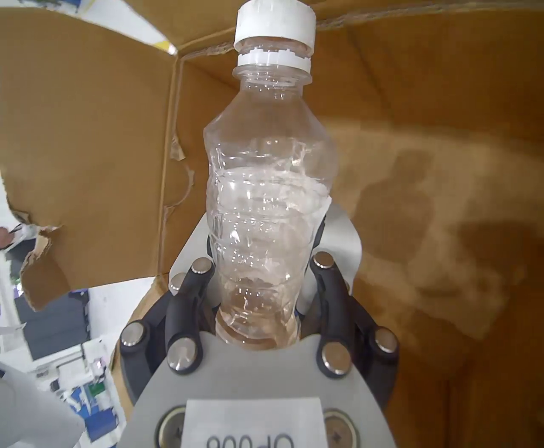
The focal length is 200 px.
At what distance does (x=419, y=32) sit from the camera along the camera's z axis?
89 mm

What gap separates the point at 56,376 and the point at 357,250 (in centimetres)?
703.0

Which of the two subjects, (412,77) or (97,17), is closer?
(412,77)

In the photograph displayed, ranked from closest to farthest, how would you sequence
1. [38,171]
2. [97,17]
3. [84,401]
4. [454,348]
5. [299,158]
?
[299,158] < [38,171] < [454,348] < [97,17] < [84,401]

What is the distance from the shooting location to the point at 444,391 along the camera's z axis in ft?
0.583

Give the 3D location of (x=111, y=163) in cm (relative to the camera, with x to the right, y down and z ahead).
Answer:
(-13.4, -4.8, 17.8)

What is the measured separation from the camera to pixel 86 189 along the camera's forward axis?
172 millimetres

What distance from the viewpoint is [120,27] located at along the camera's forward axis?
2197 millimetres

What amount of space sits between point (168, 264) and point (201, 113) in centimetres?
17.4

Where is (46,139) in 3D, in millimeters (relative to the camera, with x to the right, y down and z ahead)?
(-165, -60, 145)

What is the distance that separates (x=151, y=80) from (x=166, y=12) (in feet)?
0.188

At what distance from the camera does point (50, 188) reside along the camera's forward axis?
0.513 ft

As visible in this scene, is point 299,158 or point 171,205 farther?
point 171,205

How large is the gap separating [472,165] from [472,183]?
1.5 centimetres

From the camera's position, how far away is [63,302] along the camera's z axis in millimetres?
4162

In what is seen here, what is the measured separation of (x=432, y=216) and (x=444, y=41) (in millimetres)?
151

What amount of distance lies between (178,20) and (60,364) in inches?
270.14

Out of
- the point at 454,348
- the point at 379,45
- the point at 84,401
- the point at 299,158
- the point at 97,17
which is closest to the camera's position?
the point at 299,158

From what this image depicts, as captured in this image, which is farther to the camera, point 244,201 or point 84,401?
point 84,401

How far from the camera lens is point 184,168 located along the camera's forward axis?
0.715ft

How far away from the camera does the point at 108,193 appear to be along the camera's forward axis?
18.4 cm

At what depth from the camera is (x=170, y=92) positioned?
0.605 ft

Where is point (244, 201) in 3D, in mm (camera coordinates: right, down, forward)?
(-8, -6, 78)
